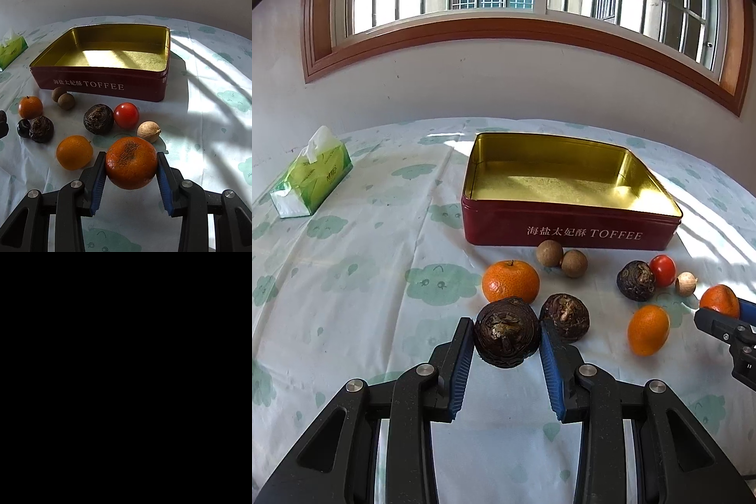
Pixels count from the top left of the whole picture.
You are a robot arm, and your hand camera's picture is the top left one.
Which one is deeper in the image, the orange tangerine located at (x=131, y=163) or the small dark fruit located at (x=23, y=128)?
The small dark fruit lies farther out.
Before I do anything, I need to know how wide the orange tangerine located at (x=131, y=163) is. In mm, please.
It's about 37 millimeters across.
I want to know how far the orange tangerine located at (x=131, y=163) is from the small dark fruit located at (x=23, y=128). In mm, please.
approx 169 millimeters
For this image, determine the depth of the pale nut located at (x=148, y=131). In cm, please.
Close to 15.5 centimeters.
